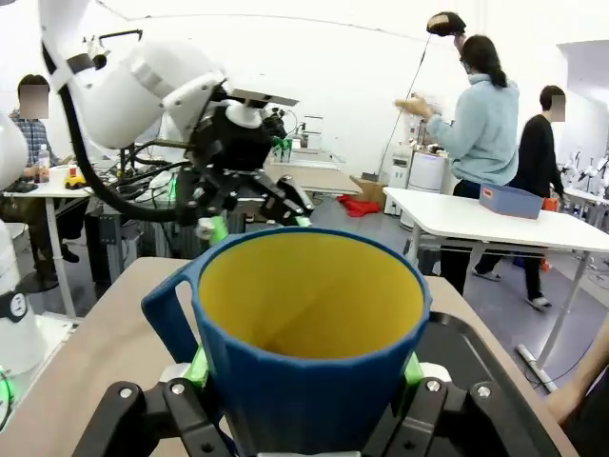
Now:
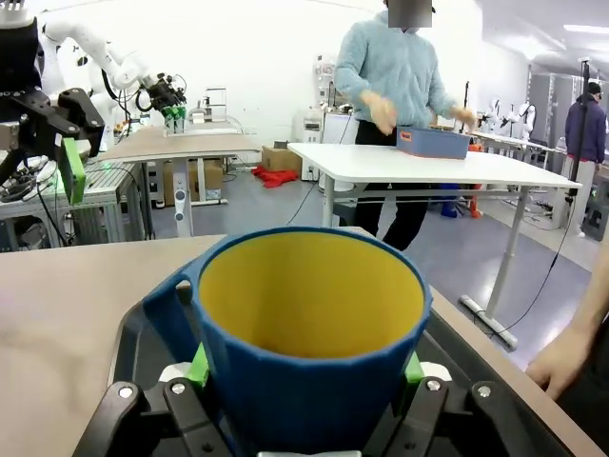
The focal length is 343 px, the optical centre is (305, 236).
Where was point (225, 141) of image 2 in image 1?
[327, 177]
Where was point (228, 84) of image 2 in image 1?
[327, 113]
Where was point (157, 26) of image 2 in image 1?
[259, 47]
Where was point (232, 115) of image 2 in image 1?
[326, 143]
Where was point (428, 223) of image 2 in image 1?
[500, 271]
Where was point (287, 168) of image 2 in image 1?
[371, 200]
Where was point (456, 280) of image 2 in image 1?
[516, 329]
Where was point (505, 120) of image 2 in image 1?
[583, 174]
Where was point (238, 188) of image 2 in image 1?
[324, 214]
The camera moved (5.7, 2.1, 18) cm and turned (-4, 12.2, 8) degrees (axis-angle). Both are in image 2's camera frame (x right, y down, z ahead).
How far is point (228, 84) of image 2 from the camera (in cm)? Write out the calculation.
Match in image 1: (327, 113)
Lens distortion: too large to triangulate
Depth ≈ 395.3 cm
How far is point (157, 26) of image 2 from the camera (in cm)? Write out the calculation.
Match in image 1: (259, 47)
Lens distortion: too large to triangulate
Depth ≈ 338.0 cm
